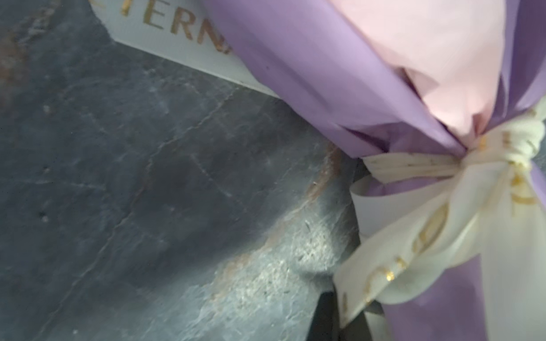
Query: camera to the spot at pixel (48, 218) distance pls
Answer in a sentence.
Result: Its depth is about 11.9 centimeters.
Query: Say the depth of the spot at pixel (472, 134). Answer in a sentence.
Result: It's about 7.9 centimeters away.
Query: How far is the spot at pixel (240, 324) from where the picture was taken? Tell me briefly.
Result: About 14.0 centimeters.
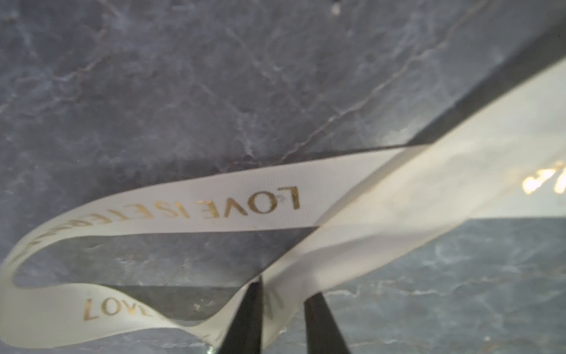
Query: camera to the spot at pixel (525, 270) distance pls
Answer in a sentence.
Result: Its depth is about 8.3 centimeters.
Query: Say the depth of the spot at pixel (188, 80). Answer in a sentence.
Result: It's about 5.9 centimeters away.
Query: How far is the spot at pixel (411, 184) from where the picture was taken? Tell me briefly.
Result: About 6.8 centimeters.
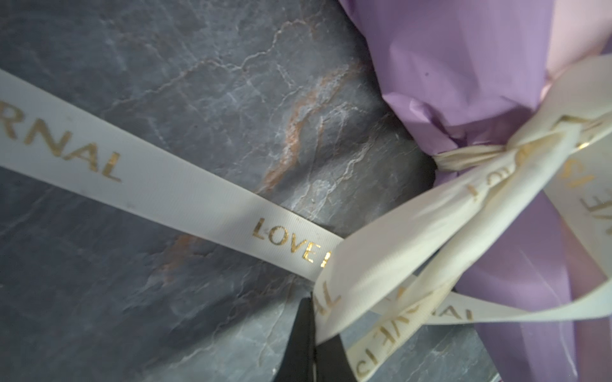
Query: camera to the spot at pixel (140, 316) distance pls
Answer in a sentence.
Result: Its depth is about 8.8 centimeters.
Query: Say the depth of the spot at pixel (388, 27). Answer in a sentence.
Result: It's about 7.5 centimeters away.
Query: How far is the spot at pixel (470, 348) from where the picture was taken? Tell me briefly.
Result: About 19.1 centimeters.
